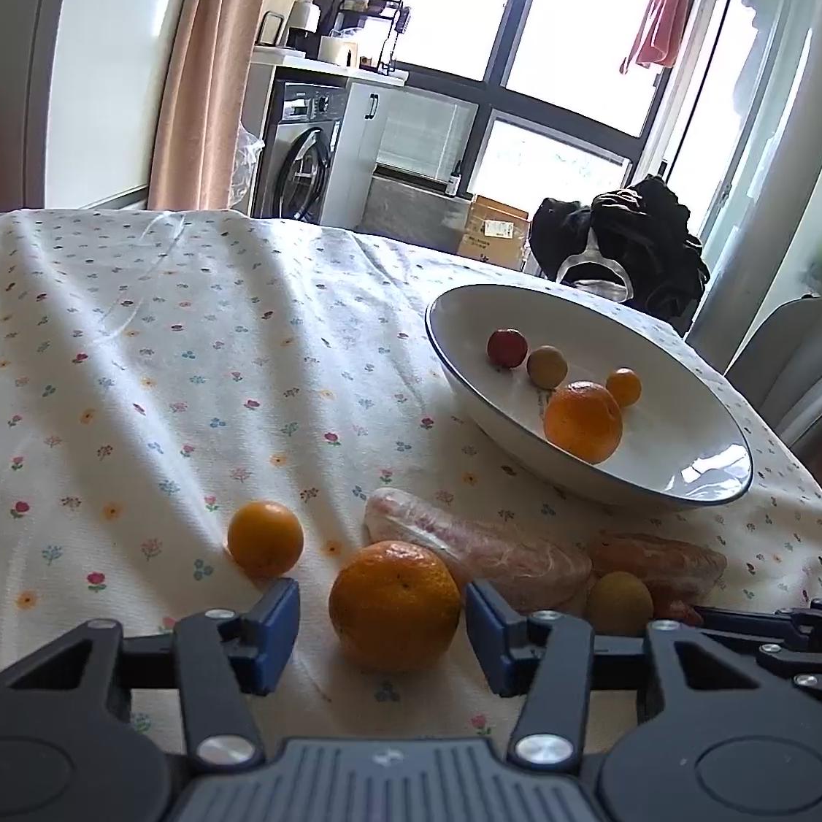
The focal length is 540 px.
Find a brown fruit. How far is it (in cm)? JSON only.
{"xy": [547, 365], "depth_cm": 31.3}
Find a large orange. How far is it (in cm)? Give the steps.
Position in the image: (393, 599)
Endpoints: (370, 546), (420, 667)
Apparent size = sqrt((420 - 370)**2 + (667 - 546)**2) = 131 px
True size ~ 4.0 cm
Depth = focal length * true size / apparent size = 540 * 4.0 / 131 = 16.5 cm
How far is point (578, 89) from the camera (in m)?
2.083
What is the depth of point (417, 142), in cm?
251.1
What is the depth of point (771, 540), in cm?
27.6
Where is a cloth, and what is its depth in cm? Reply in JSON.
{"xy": [40, 434], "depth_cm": 19.8}
